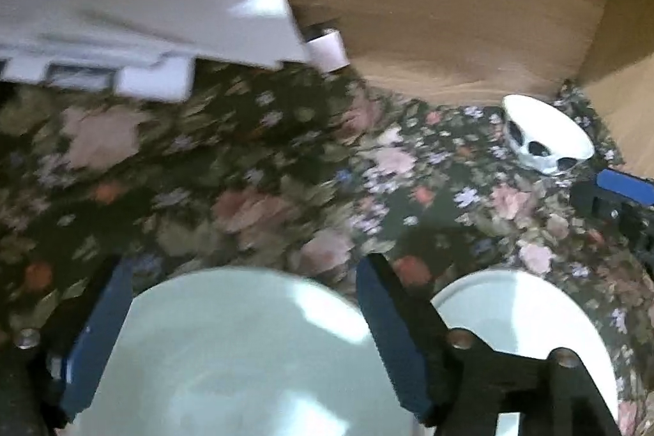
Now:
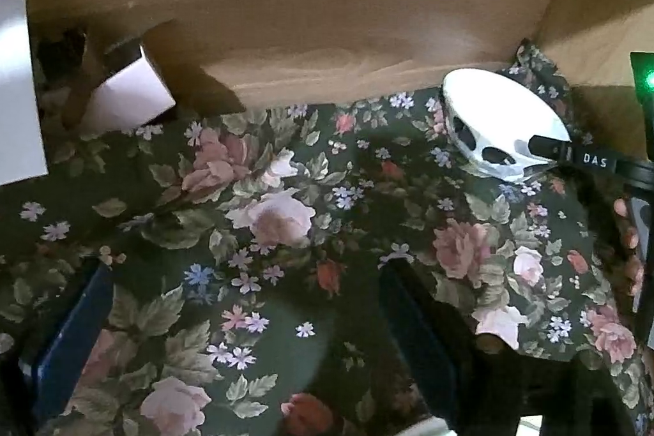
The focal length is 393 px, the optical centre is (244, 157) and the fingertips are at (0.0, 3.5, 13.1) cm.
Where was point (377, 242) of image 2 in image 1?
[454, 185]
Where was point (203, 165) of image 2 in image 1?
[355, 108]
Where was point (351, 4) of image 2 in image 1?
[449, 33]
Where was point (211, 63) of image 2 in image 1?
[355, 56]
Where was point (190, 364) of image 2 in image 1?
[339, 223]
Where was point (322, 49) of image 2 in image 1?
[426, 61]
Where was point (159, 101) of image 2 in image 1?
[337, 61]
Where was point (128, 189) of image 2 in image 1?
[316, 106]
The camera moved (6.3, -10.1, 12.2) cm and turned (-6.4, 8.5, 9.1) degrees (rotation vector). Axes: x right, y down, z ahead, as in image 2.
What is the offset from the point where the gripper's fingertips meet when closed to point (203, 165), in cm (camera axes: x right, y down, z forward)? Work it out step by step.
In image 1: (355, 108)
Lens distortion: small
With the camera's turn undone = (355, 108) rotated by (6.4, -8.5, -9.1) degrees = (284, 52)
Shift in y = 52 - 165 = -113 px
Pixels from centre = 52 - 157 = -105 px
Depth = (focal length * move down - pixels from centre * move ahead) / shift = (393 * (-10.1) - (-105) * 12.2) / (-113) = (-3969.3 - (-1281)) / (-113) = -2688.3 / (-113) = 23.8 cm
Right of the camera = (x - centre x) * depth / focal length = (203 - 244) * 23.8 / 393 = -2.5 cm
Down from the camera = (y - centre y) * depth / focal length = (165 - 157) * 23.8 / 393 = 0.5 cm
From the fingertips = (right, down, depth) - fingertips = (-2.5, 0.5, 23.8) - (0.0, 3.5, 13.1) = (-2.5, -3.0, 10.7) cm
Between the fingers? no
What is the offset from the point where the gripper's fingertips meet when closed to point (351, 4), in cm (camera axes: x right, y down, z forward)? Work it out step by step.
In image 1: (449, 33)
Lens distortion: too large to triangulate
Depth by eye ≈ 28.3 cm
Right of the camera ≈ 8.3 cm
Down from the camera ≈ -12.0 cm
From the fingertips = (right, down, depth) - fingertips = (8.3, -12.0, 28.3) - (0.0, 3.5, 13.1) = (8.3, -15.5, 15.2) cm
Between the fingers? no
